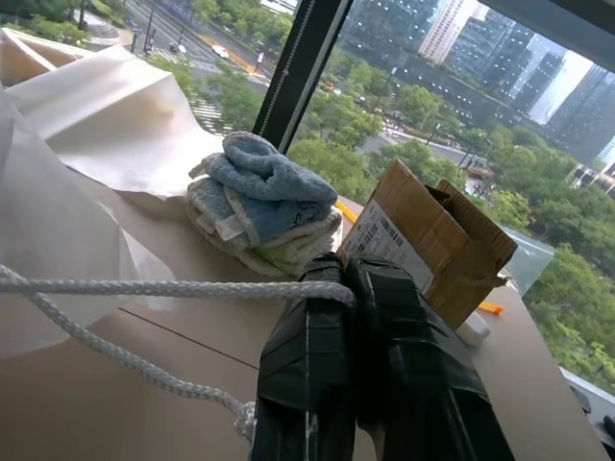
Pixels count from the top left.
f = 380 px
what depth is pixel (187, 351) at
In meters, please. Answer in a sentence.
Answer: Pixel (187, 351) sits 0.229 m from the camera.
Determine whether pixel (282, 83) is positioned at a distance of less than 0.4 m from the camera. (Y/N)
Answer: N
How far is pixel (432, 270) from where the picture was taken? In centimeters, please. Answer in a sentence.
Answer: Seen from the camera, pixel (432, 270) lies at a depth of 30.5 cm.
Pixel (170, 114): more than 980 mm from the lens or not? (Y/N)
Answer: N
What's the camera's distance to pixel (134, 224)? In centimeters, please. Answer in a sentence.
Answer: Measured from the camera, pixel (134, 224) is 31.9 cm away.
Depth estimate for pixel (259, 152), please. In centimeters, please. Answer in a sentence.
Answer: From the lens, pixel (259, 152) is about 34.9 cm away.
